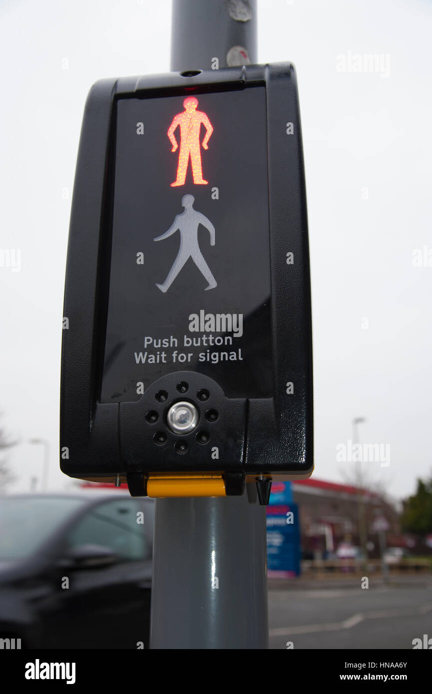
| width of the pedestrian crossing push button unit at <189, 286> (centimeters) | 22.4 |
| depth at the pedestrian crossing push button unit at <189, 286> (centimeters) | 91.0 |
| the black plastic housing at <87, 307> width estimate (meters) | 0.224 |
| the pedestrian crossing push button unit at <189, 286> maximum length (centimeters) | 39.6 |
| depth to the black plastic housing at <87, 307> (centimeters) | 91.4 |
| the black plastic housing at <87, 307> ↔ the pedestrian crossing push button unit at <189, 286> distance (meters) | 0.098 |
